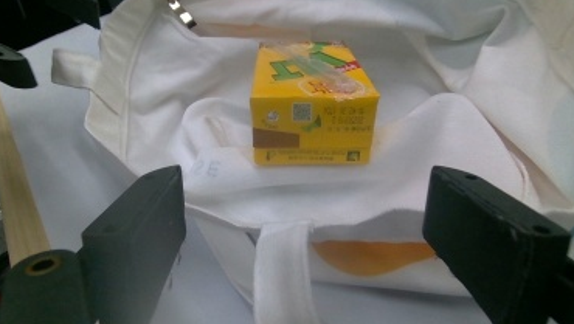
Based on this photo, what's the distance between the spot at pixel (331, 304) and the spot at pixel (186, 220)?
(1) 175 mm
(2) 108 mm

2

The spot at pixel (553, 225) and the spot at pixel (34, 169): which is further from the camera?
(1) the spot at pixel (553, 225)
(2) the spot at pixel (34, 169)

2

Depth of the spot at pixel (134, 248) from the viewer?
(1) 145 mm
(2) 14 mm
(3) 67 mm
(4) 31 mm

3

